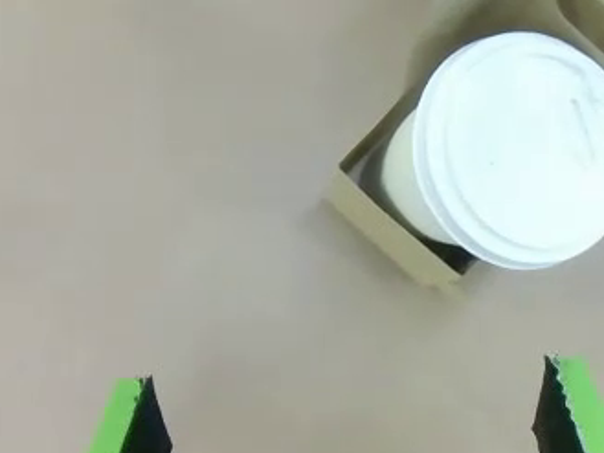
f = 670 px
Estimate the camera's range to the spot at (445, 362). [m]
Roughly 0.396m from the viewpoint.

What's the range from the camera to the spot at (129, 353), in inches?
It's 15.4in away.

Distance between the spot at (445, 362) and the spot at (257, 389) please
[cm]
The distance is about 11.5cm.

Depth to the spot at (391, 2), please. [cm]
I'd estimate 42.5cm.

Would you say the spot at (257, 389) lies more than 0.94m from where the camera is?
nope

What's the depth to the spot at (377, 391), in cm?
That's 39.2cm.

